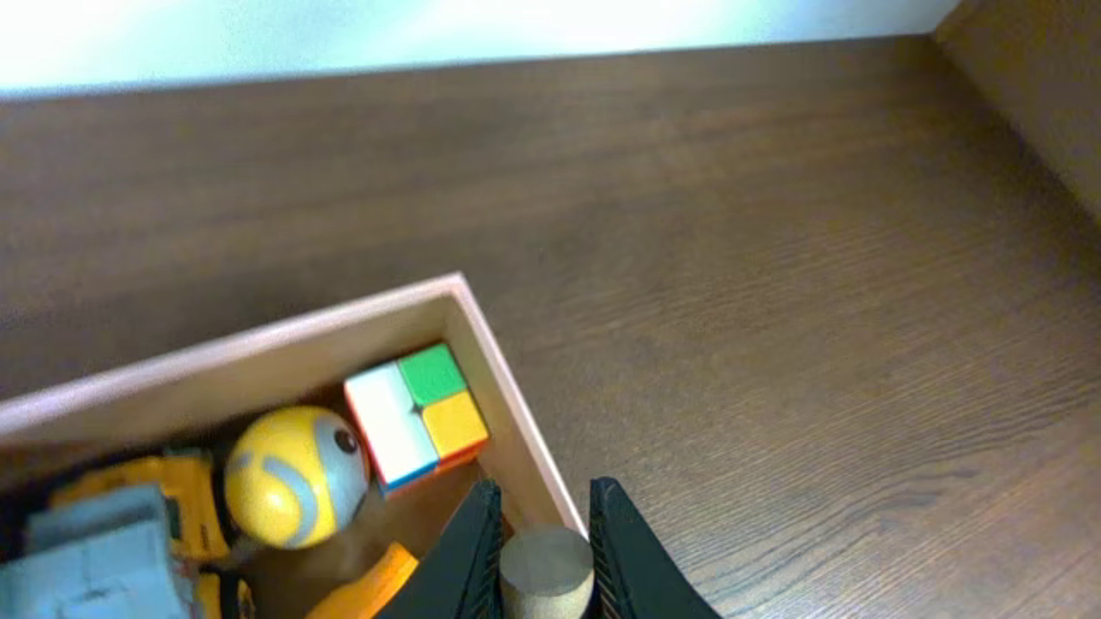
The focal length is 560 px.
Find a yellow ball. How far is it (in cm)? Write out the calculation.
Pixel: (296, 466)
Endpoints: (296, 408), (296, 547)
Apparent size = 547 − 408 = 139 px
Real size ≈ 5.6 cm
Distance = focal length × real size ÷ apparent size = 560 × 5.6 ÷ 139 = 22.6 cm
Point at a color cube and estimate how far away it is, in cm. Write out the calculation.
Pixel: (415, 411)
Endpoints: (395, 361), (438, 469)
Apparent size = √((438 − 395)² + (469 − 361)²) = 116 px
Real size ≈ 5.3 cm
Distance = focal length × real size ÷ apparent size = 560 × 5.3 ÷ 116 = 25.6 cm
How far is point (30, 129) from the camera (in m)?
0.320
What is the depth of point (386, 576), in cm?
22.0
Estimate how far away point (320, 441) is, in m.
0.231
